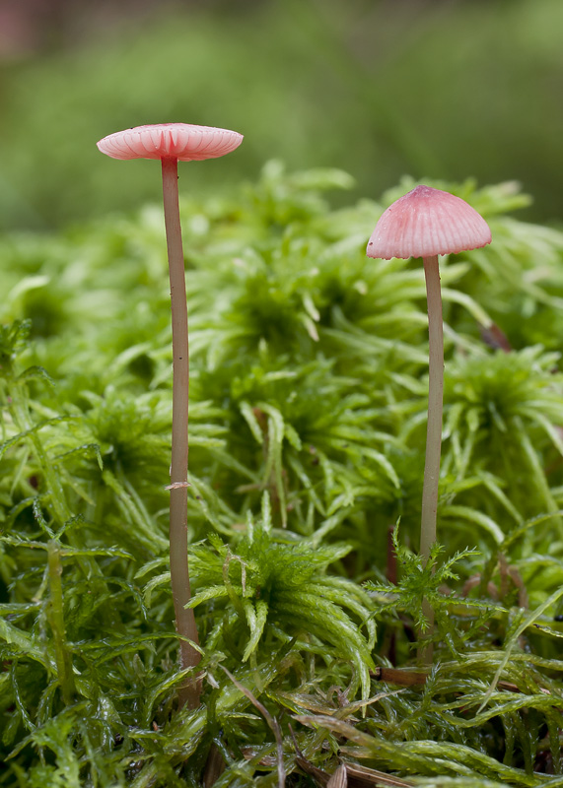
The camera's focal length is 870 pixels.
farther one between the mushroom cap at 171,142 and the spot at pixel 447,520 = spot at pixel 447,520
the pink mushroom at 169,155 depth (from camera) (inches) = 3.5
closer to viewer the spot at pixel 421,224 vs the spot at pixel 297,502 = spot at pixel 421,224
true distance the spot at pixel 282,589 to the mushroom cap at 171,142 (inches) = 2.0
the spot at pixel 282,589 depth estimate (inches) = 4.0
